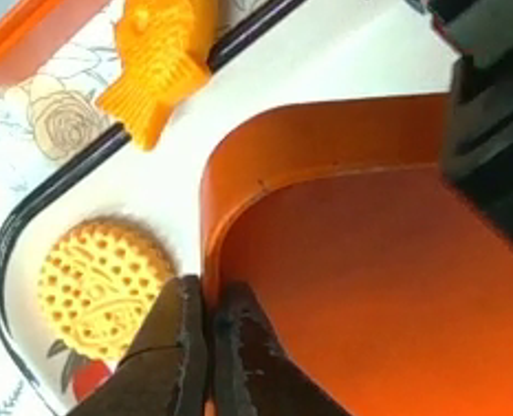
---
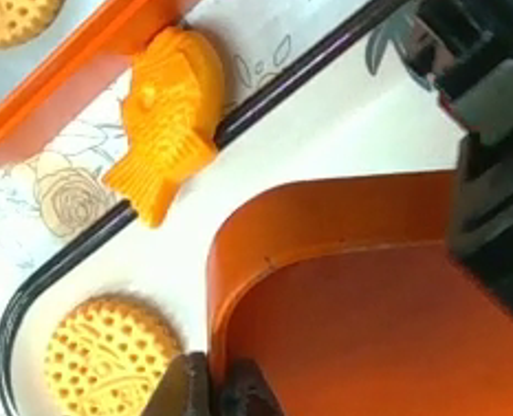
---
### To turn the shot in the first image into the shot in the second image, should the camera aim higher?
yes

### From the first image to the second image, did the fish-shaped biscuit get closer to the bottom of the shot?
yes

